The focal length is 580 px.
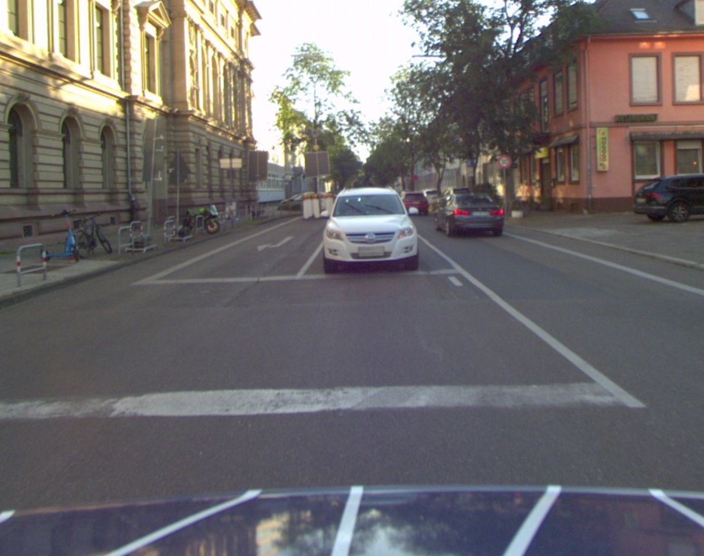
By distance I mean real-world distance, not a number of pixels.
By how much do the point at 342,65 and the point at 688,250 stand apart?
38.1m

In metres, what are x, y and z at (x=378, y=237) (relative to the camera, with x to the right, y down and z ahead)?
(0.50, -0.78, 10.71)

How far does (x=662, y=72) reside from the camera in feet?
84.8

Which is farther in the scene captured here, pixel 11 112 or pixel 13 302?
pixel 11 112

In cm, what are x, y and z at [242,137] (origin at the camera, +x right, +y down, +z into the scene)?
(-804, -1047, 4221)

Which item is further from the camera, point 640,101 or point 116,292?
point 640,101

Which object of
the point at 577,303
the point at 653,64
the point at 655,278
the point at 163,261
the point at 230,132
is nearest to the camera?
the point at 577,303

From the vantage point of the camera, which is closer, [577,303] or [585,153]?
[577,303]

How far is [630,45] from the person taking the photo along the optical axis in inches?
1010

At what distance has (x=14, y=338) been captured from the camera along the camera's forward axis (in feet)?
25.2

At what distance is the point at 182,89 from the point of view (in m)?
28.9

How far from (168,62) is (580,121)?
67.1ft

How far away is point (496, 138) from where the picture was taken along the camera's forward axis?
87.3 ft

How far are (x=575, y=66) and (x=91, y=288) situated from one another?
959 inches

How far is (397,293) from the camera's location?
9.64 metres

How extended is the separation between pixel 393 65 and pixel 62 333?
150 ft

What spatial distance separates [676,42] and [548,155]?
8144mm

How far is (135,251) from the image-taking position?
16.0 m

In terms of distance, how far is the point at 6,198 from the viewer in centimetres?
1632

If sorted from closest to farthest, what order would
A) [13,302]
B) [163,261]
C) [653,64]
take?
[13,302] < [163,261] < [653,64]

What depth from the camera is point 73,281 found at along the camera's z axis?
1185cm

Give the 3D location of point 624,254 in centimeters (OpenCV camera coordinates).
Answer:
(666, -61, 1413)

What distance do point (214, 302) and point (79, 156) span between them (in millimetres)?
14267
